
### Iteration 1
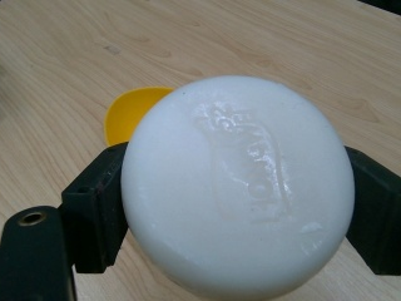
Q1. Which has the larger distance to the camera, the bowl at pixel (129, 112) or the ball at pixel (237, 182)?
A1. The bowl

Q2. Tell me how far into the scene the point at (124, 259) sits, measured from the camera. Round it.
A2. 0.19 metres

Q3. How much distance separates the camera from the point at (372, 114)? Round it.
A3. 0.24 metres

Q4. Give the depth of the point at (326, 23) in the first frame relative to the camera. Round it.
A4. 0.33 metres

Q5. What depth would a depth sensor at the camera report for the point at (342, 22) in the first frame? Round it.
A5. 0.33 metres


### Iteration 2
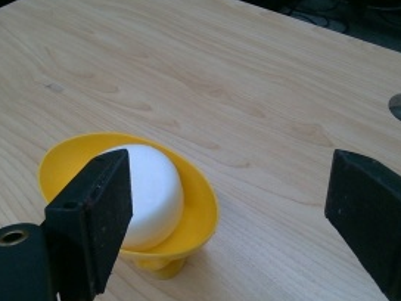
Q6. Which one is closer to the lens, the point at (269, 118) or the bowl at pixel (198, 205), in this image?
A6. The bowl at pixel (198, 205)

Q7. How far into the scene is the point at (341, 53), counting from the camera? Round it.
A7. 0.37 metres

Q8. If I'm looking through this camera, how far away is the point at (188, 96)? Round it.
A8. 0.33 metres

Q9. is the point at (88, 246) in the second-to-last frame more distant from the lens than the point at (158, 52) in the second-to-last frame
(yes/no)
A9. No

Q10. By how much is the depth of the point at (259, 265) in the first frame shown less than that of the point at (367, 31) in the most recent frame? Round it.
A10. 1.52 metres

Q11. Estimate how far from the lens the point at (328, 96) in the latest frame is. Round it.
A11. 0.32 metres

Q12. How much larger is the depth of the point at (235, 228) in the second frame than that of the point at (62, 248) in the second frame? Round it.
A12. 0.17 metres

